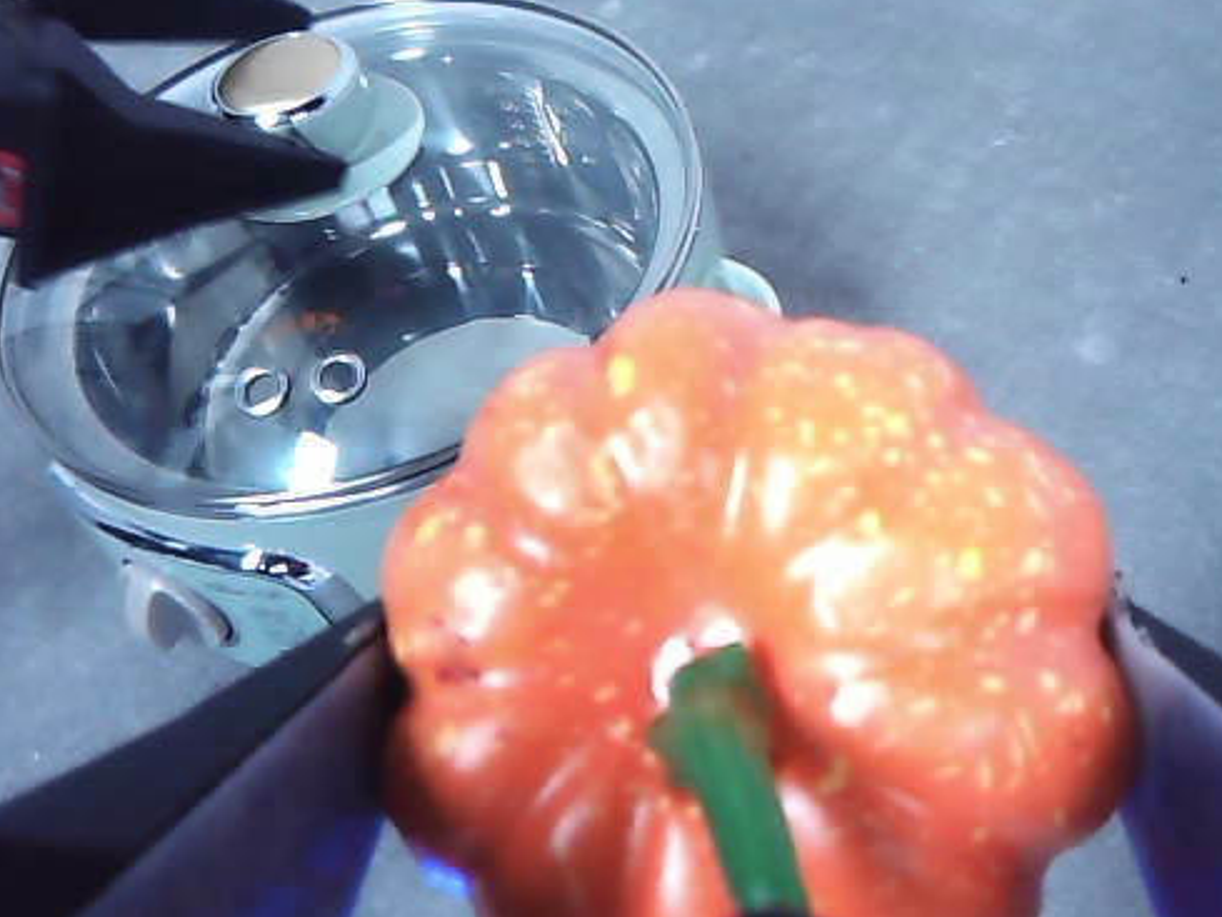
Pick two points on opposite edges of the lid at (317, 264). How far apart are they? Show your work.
True size ~ 23.8 cm
Opposite edges: (67, 465), (605, 34)
Size in the image = sqrt((605 - 67)**2 + (465 - 34)**2) = 689 px
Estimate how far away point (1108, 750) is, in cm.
11.3
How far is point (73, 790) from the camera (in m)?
0.084
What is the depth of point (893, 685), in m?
0.109
